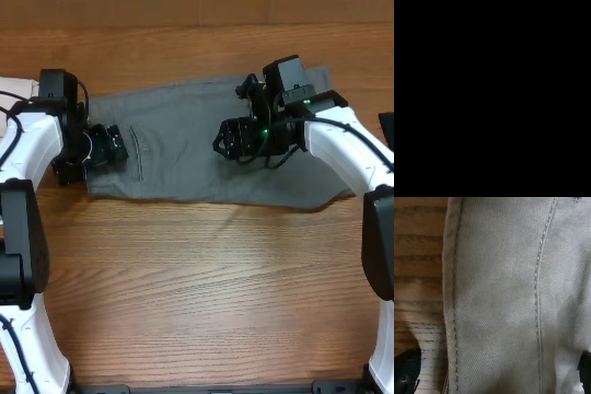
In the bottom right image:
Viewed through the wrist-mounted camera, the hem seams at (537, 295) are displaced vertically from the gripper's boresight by 1.3 in up.
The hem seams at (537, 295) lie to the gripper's right.
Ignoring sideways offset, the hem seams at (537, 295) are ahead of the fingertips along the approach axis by 0.4 in.
